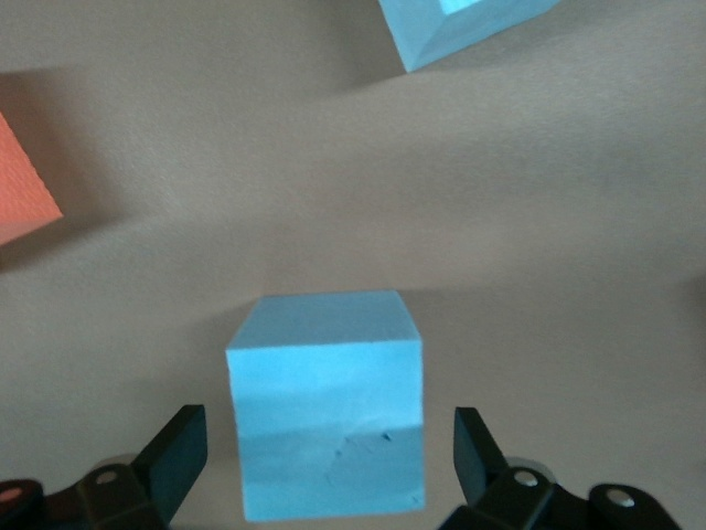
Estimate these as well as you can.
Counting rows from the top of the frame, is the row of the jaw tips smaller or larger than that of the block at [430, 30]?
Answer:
Larger.
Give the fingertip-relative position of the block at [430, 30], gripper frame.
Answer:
Right by 1.3 inches, then up by 5.3 inches, then back by 1.2 inches.
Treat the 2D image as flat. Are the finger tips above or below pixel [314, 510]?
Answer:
Above.
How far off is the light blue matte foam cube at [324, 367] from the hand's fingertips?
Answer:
1.8 inches.
